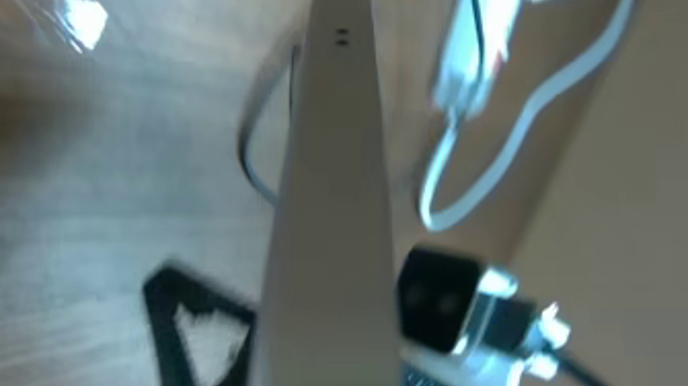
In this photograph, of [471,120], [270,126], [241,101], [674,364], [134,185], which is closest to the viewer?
[134,185]

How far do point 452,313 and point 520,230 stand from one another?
67.1 centimetres

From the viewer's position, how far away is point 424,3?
1.411 feet

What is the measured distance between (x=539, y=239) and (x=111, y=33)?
2.530 feet

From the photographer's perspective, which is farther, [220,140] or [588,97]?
[588,97]

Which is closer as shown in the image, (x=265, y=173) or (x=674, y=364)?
(x=265, y=173)

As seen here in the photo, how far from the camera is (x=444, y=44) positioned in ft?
1.567

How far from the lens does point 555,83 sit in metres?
0.723

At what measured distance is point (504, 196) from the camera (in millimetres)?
768

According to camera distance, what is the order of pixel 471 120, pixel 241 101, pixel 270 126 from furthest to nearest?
pixel 471 120 → pixel 270 126 → pixel 241 101

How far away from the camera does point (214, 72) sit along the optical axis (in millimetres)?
310

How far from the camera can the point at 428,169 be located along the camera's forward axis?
21.55 inches

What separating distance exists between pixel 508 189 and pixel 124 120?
56.2cm

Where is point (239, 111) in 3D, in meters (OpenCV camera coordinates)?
(-0.053, -0.041, 0.336)

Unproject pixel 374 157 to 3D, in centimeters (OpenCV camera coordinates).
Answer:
(0.4, -0.5, 9.1)

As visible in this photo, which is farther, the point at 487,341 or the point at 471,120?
the point at 471,120

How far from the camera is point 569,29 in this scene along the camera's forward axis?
0.678 meters

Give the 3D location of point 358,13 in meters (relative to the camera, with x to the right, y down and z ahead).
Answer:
(0.003, -0.035, 0.129)

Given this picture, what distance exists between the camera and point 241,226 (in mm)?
384

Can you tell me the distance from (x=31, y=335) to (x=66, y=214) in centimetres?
6.1

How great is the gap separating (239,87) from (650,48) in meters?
0.691

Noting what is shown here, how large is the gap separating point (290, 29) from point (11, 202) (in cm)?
15.8

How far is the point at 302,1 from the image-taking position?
1.101 feet
